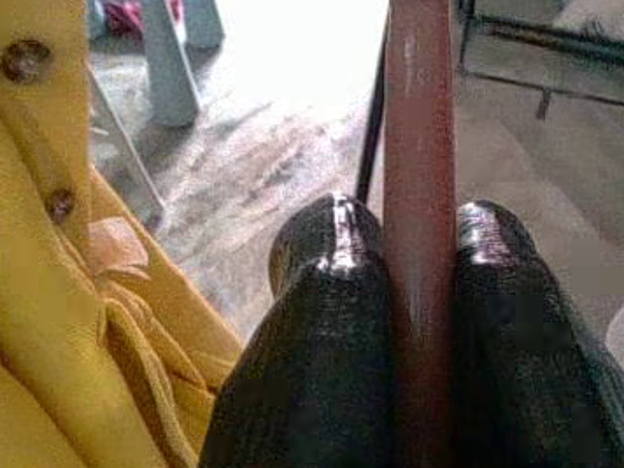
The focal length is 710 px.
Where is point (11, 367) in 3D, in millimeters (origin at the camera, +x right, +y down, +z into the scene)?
(-77, 34, 188)

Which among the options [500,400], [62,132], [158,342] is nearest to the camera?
[500,400]

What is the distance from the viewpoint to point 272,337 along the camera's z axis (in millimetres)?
67

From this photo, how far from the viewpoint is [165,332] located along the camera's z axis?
0.812ft

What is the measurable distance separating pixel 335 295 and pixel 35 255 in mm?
129

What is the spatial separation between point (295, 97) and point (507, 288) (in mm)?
1205

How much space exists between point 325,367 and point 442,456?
1.9 centimetres

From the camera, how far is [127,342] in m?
0.21

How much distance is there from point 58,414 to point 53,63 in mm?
94

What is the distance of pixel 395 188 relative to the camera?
0.267ft

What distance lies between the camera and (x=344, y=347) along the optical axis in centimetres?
6.4

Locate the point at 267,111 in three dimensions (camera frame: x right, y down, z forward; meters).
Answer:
(-0.076, -0.213, 1.223)

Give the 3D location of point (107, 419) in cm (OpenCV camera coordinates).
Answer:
(-5.6, 5.1, 20.1)

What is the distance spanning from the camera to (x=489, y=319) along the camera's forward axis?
6.7 centimetres

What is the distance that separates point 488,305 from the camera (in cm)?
6.8

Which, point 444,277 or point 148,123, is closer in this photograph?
point 444,277

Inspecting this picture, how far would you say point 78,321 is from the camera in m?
0.19

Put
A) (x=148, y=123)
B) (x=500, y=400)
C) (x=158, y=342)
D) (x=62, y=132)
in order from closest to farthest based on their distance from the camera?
(x=500, y=400)
(x=62, y=132)
(x=158, y=342)
(x=148, y=123)

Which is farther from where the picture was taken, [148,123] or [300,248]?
[148,123]

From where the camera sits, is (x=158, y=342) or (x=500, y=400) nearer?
(x=500, y=400)

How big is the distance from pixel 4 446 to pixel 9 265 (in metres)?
0.05

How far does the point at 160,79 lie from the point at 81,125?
1004 millimetres

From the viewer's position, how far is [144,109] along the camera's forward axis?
48.47 inches
